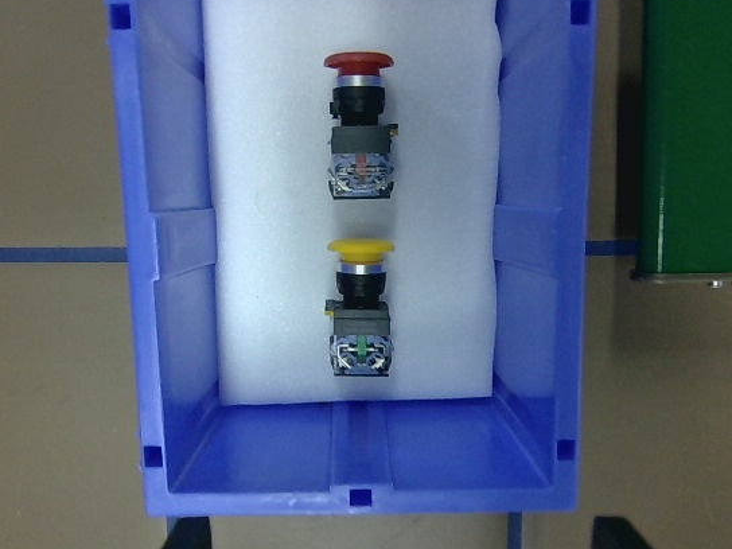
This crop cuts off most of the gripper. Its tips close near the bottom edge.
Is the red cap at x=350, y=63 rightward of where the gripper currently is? no
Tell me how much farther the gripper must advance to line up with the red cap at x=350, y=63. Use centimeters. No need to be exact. 19 centimeters
